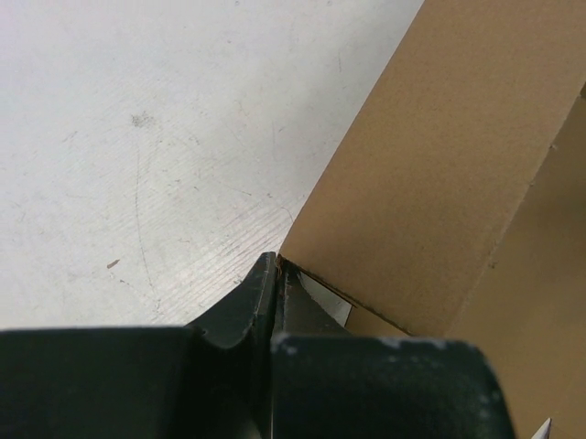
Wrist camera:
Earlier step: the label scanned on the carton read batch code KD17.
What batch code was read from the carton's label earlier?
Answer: KD17
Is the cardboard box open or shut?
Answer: Open
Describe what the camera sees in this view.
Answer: A brown cardboard box with a raised flap fills the right side, over a pale, scuffed surface. Dark gripper fingers reach in from the bottom, with their tips at the lower corner of the flap.
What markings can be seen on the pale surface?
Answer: Faint scratches, scuffs and small dark spots
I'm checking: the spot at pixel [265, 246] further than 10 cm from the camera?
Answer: yes
